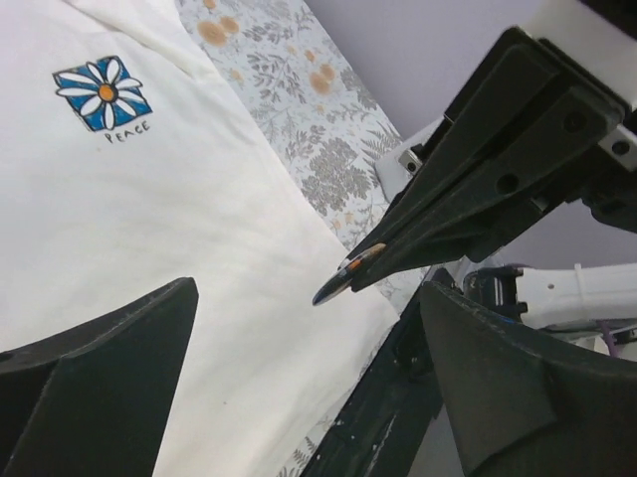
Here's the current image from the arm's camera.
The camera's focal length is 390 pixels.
finger-to-brooch at (343, 278) gap:
35 mm
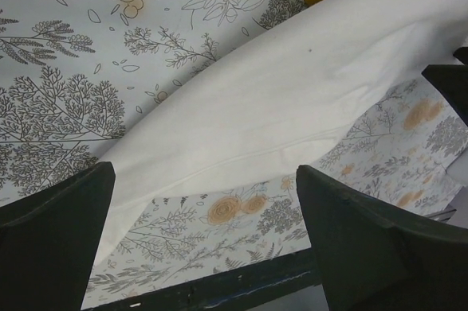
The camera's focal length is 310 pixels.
finger-to-black rail at (221, 293) gap:
355 mm
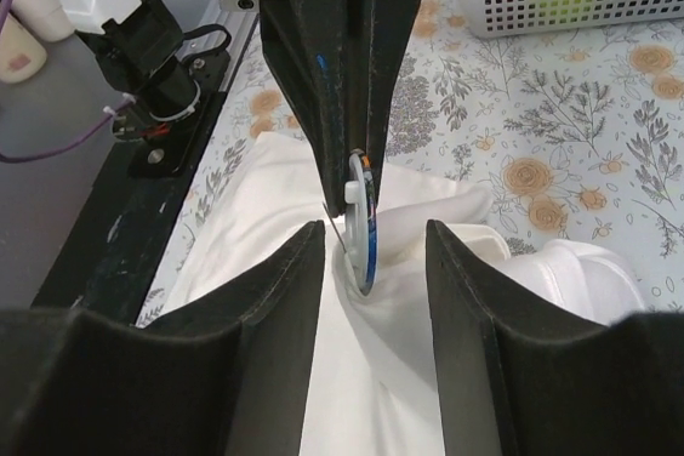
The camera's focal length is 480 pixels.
finger-to-brooch at (365, 226) gap:
21 mm
